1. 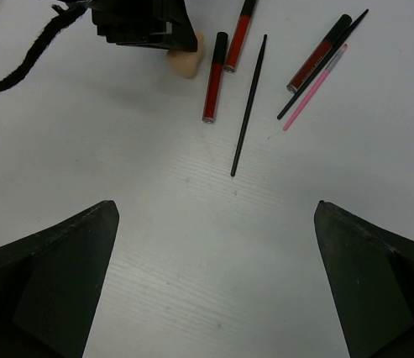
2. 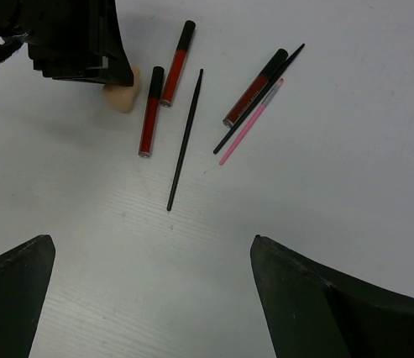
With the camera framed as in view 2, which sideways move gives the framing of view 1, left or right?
left
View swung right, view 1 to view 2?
yes
